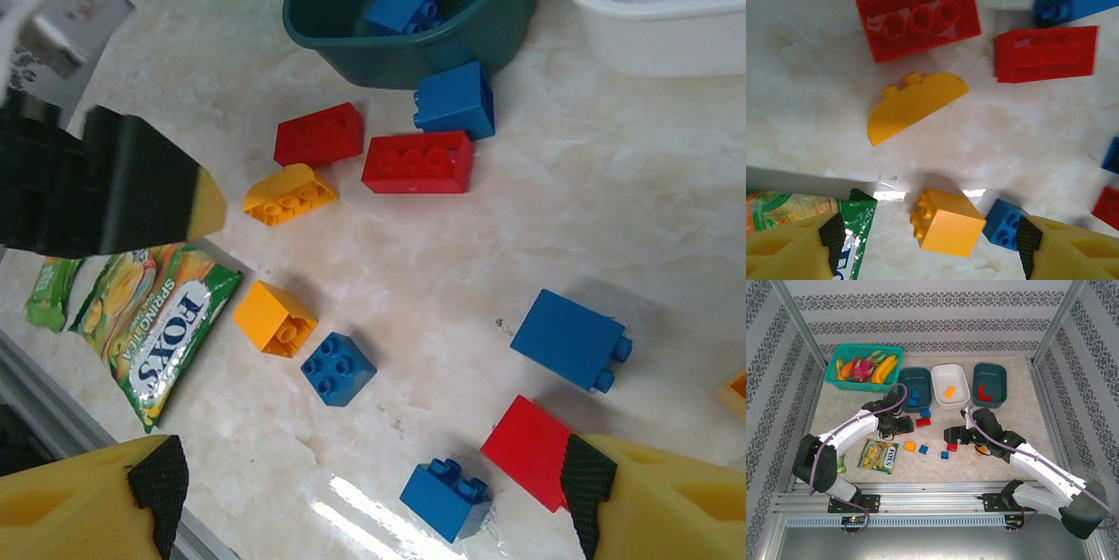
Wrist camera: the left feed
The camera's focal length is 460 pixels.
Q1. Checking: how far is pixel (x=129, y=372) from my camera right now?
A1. 0.350 m

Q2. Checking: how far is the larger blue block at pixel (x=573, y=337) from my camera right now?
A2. 0.199 m

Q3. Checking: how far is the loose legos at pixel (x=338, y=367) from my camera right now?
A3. 0.267 m

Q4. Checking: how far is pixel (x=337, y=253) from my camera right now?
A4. 0.315 m

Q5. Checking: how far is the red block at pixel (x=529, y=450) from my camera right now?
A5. 0.196 m

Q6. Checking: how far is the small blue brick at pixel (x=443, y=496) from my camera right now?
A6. 0.207 m

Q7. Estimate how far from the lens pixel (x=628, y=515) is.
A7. 0.071 m

